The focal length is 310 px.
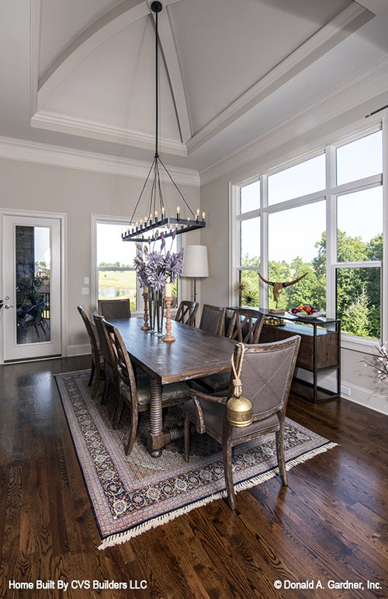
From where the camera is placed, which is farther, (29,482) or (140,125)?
(140,125)

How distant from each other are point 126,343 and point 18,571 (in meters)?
1.66

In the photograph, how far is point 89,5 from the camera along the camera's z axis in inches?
120

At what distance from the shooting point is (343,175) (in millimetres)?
3354

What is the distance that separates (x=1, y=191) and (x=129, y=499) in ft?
15.0

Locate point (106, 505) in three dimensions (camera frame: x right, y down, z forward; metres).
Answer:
(-0.50, 1.19, 1.78)

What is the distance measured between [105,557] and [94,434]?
1.20 meters

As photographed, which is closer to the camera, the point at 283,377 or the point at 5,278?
the point at 283,377

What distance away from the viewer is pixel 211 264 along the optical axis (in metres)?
5.79

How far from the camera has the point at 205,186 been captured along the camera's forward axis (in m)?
5.90

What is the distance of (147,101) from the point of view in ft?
14.7

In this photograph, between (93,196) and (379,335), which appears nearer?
(379,335)

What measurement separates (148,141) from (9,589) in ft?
16.8

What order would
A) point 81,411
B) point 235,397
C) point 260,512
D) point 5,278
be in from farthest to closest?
point 5,278, point 81,411, point 260,512, point 235,397

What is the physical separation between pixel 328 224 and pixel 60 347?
4333 millimetres

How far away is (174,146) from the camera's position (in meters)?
5.04

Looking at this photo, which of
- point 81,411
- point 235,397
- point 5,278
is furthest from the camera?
point 5,278

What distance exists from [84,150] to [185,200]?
1938 mm

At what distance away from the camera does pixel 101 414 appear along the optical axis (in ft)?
9.70

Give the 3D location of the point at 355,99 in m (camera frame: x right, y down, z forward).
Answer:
(1.65, -2.04, 3.14)

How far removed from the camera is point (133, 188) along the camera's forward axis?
5.45m

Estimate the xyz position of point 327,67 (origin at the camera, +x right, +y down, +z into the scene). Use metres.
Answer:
(1.28, -2.23, 2.97)

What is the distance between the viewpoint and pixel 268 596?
128 centimetres
